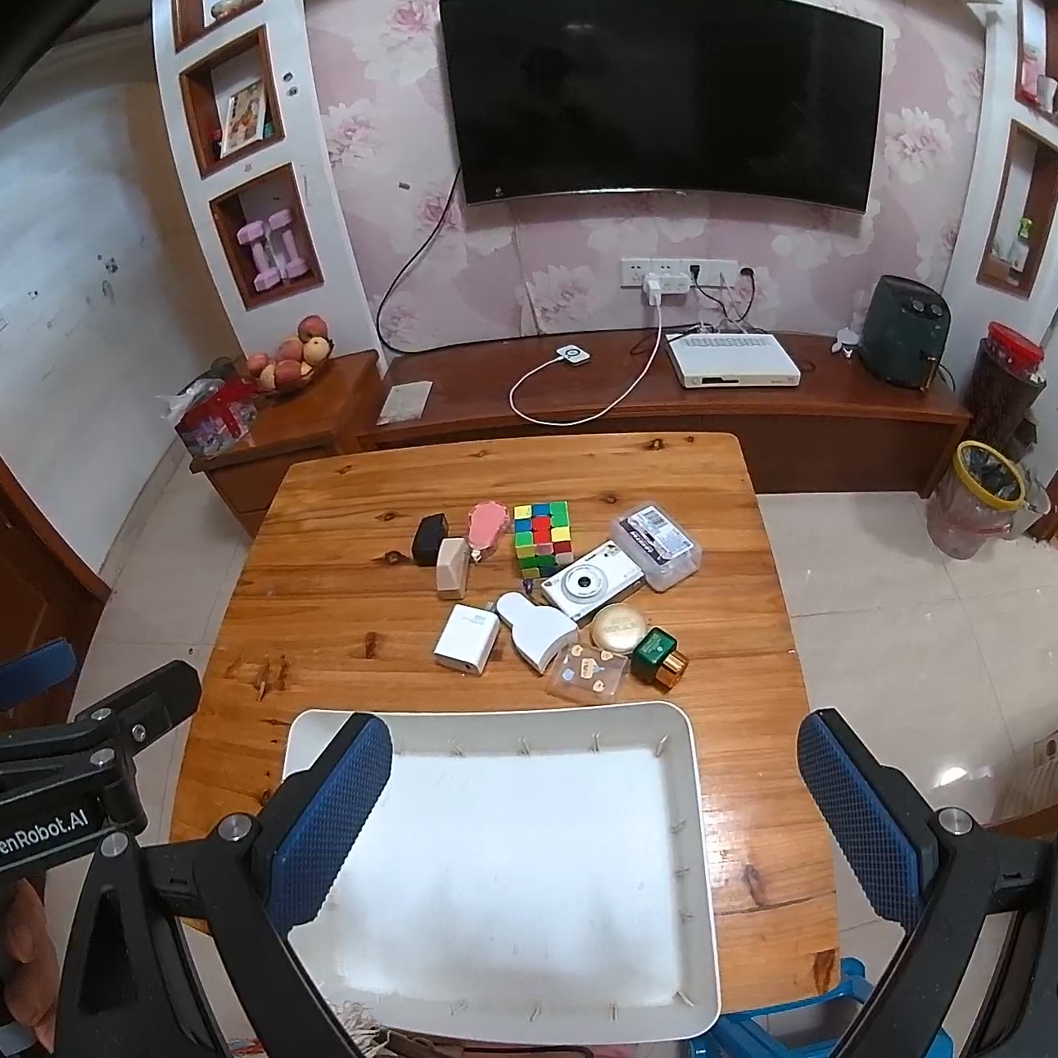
Which of the colour cube at 540,527 and the white tray at 522,889 is the camera farther from?
(a) the colour cube (b) the white tray
(a) the colour cube
What's the grasp width for the colour cube at 540,527?
(a) 0.053 metres (b) 0.028 metres
(a) 0.053 metres
If you measured straight from the white tray at 522,889 to the colour cube at 540,527 with a ruler, what would you get?
(a) 0.321 metres (b) 0.658 metres
(a) 0.321 metres
